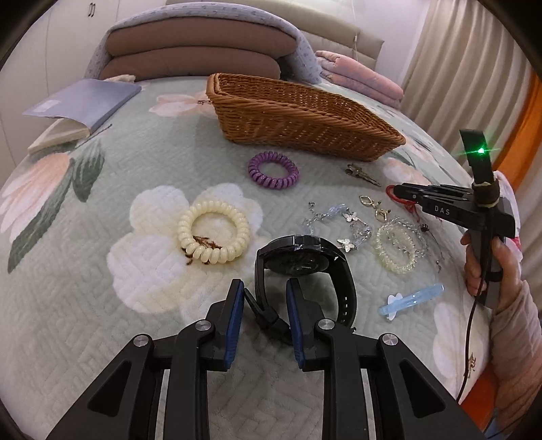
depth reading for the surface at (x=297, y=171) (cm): 21.1
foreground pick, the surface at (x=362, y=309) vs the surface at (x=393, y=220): surface at (x=362, y=309)
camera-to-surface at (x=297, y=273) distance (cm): 13.8
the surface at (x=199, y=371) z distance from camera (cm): 5.4
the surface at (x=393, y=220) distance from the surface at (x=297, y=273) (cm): 15.3
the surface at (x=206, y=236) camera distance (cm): 14.9
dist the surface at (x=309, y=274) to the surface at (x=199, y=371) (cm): 10.9
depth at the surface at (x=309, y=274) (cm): 14.8
